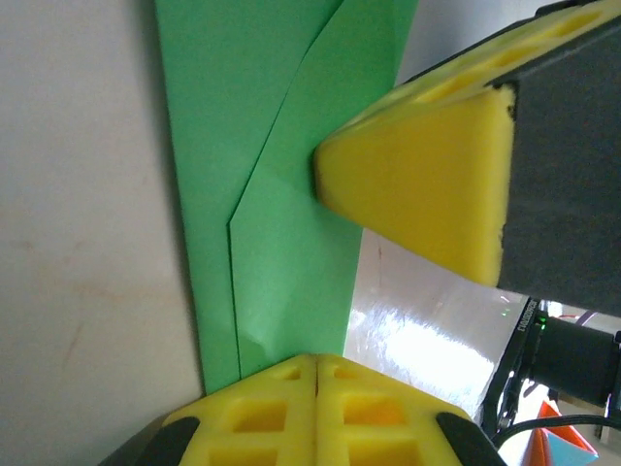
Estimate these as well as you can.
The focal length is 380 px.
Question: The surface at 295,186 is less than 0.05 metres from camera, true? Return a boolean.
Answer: false

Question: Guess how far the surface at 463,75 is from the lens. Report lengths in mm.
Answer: That's 72 millimetres.

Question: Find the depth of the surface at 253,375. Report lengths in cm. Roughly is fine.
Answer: 8 centimetres, roughly.

